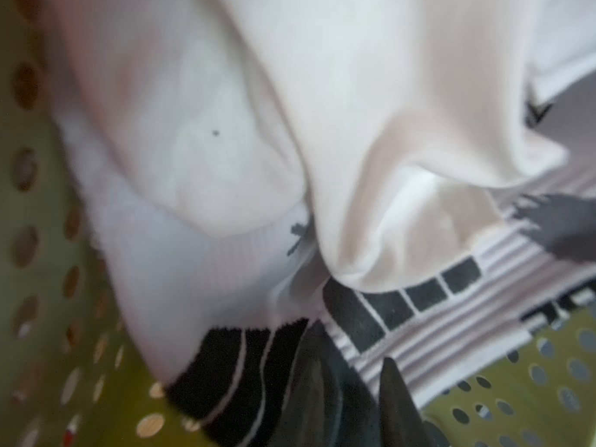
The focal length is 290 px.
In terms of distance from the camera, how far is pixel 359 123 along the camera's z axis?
0.063 metres

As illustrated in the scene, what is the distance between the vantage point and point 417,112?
0.061 m

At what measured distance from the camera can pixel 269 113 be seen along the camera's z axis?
6.1 cm

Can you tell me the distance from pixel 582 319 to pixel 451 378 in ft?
0.301

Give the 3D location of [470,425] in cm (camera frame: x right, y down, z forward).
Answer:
(10.5, 11.5, 16.7)

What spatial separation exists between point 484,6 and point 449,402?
8.15 inches

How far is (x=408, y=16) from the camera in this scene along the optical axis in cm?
5.1

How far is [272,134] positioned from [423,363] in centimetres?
7.6

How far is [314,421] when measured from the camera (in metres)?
0.078

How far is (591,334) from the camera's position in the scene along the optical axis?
0.115 meters

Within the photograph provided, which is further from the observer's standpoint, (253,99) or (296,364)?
(296,364)

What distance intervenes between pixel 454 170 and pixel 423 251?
2.7cm

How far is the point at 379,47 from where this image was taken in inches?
2.13

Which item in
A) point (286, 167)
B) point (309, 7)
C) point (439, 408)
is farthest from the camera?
point (439, 408)

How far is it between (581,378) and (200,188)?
179 millimetres

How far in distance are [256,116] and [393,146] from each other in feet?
0.104

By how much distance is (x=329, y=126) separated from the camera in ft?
0.202

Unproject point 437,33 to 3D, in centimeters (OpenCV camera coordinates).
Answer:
(2.7, -3.4, 5.1)

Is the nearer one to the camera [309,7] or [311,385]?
[309,7]

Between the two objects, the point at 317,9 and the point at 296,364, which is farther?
the point at 296,364

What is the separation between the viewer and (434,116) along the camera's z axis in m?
0.061

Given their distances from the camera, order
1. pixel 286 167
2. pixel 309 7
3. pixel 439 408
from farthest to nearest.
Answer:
pixel 439 408 > pixel 286 167 > pixel 309 7

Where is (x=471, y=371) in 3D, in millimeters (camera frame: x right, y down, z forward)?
(54, 43, 84)
